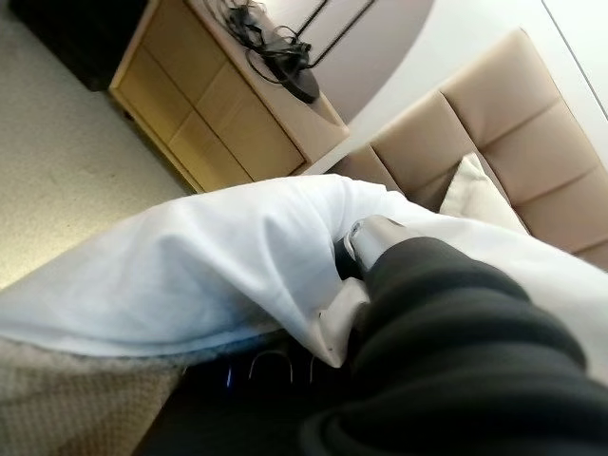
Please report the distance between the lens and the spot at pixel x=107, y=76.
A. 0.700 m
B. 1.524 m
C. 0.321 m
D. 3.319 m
A
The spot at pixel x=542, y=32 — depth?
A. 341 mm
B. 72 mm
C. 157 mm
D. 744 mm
D
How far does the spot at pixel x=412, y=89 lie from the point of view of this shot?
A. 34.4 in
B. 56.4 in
A
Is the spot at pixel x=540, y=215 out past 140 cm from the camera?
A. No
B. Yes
A
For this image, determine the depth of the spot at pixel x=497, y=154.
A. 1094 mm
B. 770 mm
B
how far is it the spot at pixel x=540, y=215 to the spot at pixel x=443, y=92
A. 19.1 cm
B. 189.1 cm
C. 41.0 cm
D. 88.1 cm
C
